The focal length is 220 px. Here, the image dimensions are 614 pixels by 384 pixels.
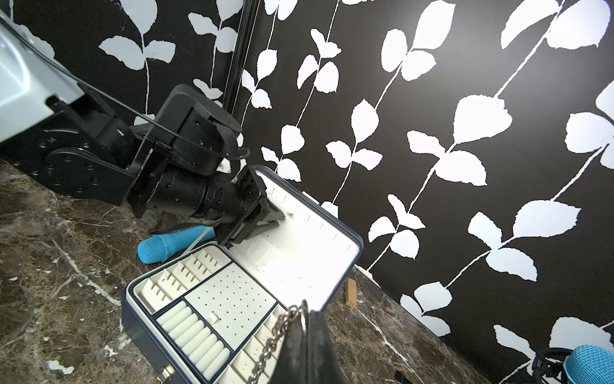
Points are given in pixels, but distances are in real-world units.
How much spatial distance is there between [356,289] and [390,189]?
0.863ft

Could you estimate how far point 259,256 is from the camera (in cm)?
40.2

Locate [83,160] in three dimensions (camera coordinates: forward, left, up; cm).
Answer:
(15.7, 16.2, 2.5)

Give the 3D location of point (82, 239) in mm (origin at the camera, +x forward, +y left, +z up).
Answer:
(385, 398, -70)

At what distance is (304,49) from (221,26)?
277mm

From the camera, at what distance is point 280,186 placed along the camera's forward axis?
0.39 meters

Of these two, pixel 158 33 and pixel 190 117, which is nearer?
pixel 190 117

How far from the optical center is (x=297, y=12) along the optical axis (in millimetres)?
629

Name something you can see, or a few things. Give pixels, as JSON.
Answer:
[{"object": "silvery jewelry chain", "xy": [276, 336]}]

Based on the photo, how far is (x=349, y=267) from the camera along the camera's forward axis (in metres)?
0.34

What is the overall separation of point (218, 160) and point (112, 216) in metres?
0.40

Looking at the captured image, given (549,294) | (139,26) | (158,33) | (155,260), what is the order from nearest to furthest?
(155,260), (549,294), (139,26), (158,33)

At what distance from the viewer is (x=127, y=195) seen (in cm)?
18.2

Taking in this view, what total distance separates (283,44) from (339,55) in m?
0.20

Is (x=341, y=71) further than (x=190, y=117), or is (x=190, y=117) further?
(x=341, y=71)

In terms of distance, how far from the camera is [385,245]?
606 mm

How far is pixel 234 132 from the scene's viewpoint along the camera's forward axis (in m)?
0.21

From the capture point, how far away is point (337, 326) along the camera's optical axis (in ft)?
1.52
